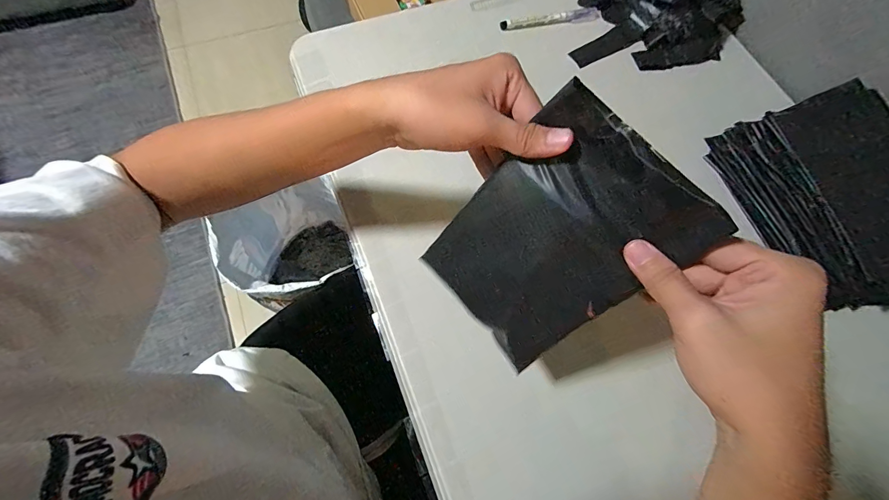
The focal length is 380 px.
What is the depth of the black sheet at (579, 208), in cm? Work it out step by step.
Endpoints: (483, 324), (657, 151)
True size ≈ 17.5 cm
Size in pixels = √((657 - 483)² + (324 - 151)²) = 245 px
Distance from the camera = focal length · true size / size in pixels = 380 · 17.5 / 245 = 27.1 cm
